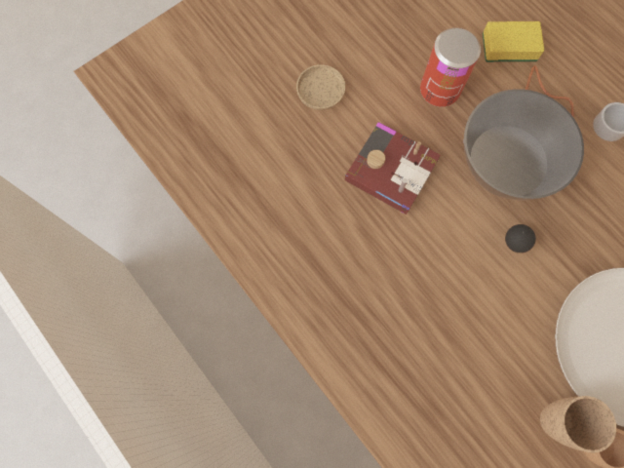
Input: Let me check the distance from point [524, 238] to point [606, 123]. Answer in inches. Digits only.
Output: 10.4
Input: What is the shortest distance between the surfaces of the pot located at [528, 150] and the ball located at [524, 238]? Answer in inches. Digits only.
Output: 1.4
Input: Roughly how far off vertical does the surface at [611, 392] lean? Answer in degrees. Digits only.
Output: 90
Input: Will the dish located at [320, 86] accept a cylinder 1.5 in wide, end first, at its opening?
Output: yep
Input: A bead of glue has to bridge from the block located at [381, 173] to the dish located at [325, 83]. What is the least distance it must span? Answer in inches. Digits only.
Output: 2.9
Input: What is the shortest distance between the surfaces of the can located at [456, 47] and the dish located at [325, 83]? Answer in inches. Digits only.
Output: 4.8
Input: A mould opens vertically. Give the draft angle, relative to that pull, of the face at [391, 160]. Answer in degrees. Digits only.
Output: 90
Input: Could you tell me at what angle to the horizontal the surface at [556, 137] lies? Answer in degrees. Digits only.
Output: 68
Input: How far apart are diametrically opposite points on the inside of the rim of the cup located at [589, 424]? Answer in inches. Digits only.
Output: 2.4
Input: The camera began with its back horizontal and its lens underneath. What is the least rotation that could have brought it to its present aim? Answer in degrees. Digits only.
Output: 16
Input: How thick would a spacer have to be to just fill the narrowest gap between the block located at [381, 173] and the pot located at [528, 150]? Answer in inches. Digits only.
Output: 1.4
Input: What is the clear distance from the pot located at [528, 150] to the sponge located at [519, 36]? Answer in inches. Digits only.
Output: 3.8
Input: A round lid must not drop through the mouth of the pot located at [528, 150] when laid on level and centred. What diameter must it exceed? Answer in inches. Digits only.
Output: 6.6
